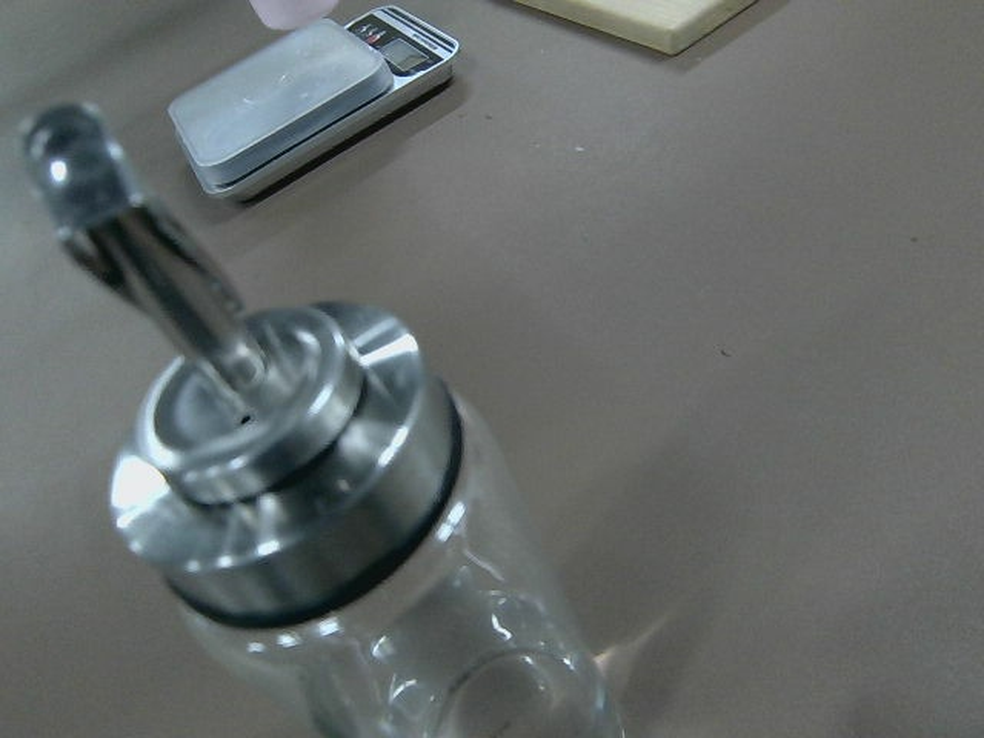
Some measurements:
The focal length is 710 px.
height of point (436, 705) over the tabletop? It's 6.6cm up.
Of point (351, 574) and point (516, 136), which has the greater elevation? Point (351, 574) is higher.
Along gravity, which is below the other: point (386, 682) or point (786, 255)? Point (786, 255) is lower.
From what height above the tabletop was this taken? The camera is at 23.8cm.
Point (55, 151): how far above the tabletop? It's 20.2cm up.
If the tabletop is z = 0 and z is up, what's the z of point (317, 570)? It's 14.7cm up.
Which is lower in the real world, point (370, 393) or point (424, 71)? It's point (424, 71).
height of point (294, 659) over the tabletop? It's 11.1cm up.
